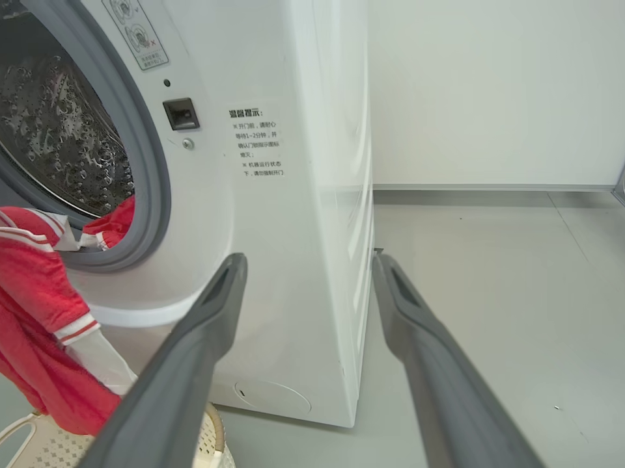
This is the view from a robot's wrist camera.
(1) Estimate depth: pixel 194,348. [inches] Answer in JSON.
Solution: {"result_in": 2.8}
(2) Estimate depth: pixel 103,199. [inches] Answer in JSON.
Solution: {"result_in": 17.2}
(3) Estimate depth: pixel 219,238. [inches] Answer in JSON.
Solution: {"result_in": 11.5}
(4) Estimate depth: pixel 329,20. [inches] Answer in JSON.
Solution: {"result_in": 10.3}
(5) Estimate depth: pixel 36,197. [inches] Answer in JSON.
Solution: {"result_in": 16.4}
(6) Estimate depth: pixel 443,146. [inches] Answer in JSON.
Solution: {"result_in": 34.4}
